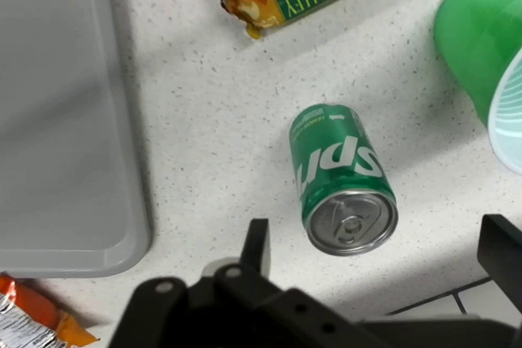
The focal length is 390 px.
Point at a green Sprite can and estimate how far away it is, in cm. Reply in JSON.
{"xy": [346, 196], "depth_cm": 21.2}
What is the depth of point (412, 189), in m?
0.352
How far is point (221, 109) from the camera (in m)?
0.285
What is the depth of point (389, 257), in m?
0.405
